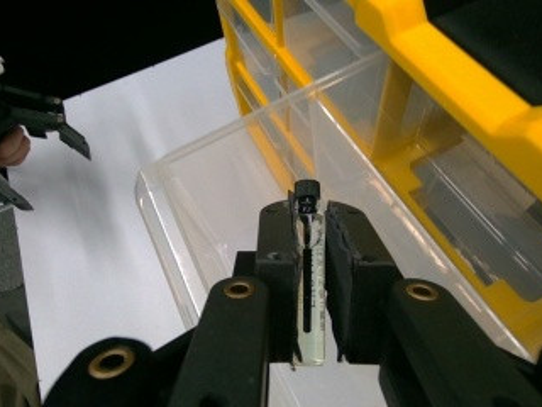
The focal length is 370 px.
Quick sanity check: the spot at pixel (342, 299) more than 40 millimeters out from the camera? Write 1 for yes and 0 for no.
1

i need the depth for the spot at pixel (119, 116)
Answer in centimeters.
Approximately 56.3 centimeters

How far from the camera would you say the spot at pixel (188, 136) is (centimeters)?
Approximately 53.0 centimeters

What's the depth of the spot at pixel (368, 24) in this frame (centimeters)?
Approximately 14.6 centimeters

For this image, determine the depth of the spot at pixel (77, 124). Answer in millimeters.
Approximately 563 millimeters

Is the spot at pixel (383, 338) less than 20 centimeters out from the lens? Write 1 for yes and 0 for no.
1

